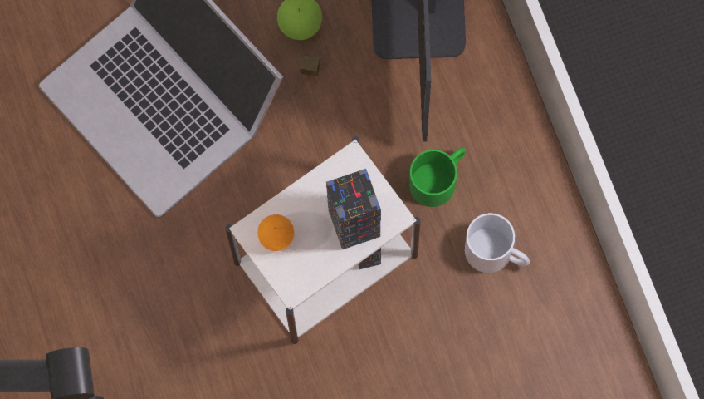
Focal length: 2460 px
- the box at (354, 209) depth estimate: 13 ft
- estimated 3D distance, pixel (395, 36) to the box at (354, 209): 2 ft
- the mug at (434, 176) camera range: 15 ft
- the laptop at (165, 96) distance from lens: 15 ft
- pixel (209, 82) range from camera: 15 ft
